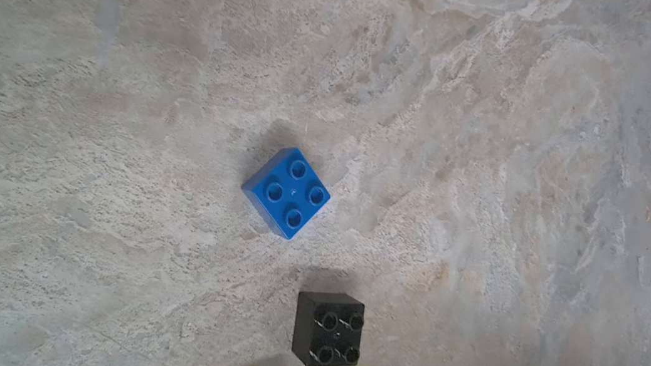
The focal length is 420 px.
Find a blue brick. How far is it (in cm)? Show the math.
Position in the image: (284, 190)
Edge pixels: (263, 166), (311, 217)
Apparent size = √((311 - 263)² + (217 - 166)²) = 70 px
Real size ≈ 3.3 cm
Depth = focal length × real size / apparent size = 420 × 3.3 / 70 = 19.8 cm
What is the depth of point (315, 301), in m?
0.21
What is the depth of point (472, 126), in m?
0.27
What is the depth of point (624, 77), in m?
0.33
